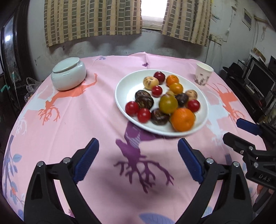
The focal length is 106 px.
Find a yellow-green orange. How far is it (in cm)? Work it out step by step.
Pixel: (167, 102)
Edges: (162, 95), (173, 112)
Size in pixels = √((173 − 162)² + (112 − 95)²) = 20 px
Physical size ≈ 3.9 cm
Depth = focal length × physical size ÷ size in pixels = 106 × 3.9 ÷ 20 = 20.7 cm
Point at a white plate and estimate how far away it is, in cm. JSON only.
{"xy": [124, 82], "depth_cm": 29.7}
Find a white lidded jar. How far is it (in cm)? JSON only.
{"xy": [68, 76], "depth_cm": 27.2}
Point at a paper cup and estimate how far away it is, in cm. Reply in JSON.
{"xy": [203, 73], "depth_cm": 31.3}
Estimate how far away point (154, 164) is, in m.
0.171
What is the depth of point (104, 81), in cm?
32.6
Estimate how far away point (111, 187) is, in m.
0.140
